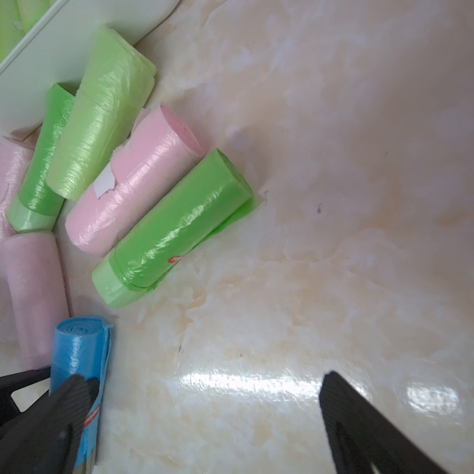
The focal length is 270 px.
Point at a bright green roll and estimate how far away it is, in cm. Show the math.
Position in the image: (37, 203)
Edge pixels: (27, 231), (72, 94)
Span in pixels = sqrt((72 - 27)**2 + (231 - 94)**2) = 144 px
Actual span ~ 14.1 cm
Distance from the camera = focal length * actual span / span in pixels = 270 * 14.1 / 144 = 26.4 cm
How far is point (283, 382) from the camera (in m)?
0.196
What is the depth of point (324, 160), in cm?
18.5
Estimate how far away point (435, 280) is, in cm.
15.7
